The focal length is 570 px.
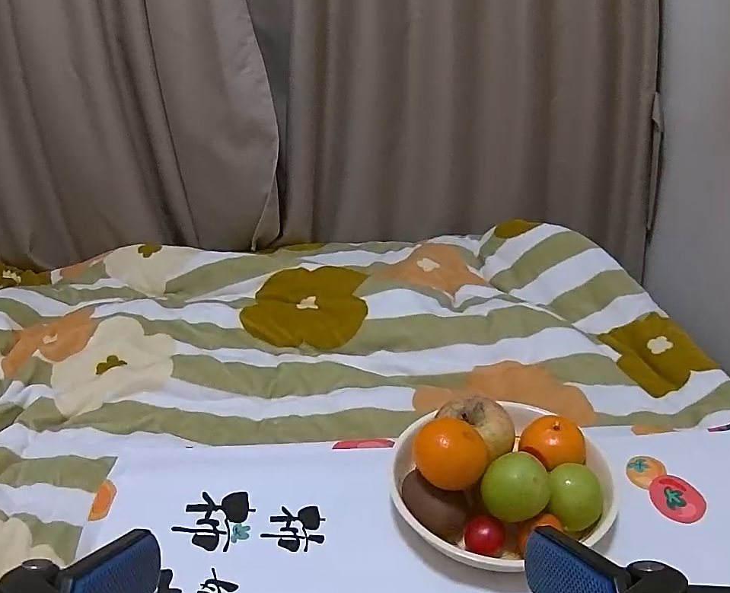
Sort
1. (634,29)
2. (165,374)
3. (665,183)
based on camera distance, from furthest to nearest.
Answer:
(665,183)
(634,29)
(165,374)

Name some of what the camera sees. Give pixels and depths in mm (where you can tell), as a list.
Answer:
- kiwi (431, 506): 413 mm
- flowered green-striped quilt (275, 333): 1081 mm
- cream bowl (606, 524): 389 mm
- reddish apple (478, 417)

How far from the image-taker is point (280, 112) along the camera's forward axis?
1.33m

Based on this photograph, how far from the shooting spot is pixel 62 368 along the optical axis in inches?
39.19

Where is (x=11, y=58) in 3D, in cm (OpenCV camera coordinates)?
(-93.3, -70.3, 123.9)

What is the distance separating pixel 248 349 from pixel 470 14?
1.00 meters

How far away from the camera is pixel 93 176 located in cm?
137.3

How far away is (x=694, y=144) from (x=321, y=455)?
1.26 m

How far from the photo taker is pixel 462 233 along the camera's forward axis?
155.8cm

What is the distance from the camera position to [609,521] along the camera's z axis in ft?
1.28

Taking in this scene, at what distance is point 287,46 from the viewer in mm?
1278

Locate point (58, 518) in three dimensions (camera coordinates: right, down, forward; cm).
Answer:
(-44.0, 29.9, 67.7)

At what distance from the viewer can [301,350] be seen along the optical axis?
1044 millimetres

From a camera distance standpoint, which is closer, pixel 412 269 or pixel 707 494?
pixel 707 494

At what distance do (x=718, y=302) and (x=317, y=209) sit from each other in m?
1.04

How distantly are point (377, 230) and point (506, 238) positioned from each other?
0.37 meters

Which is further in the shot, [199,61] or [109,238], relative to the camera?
[109,238]

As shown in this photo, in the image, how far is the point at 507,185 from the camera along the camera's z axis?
150.8cm
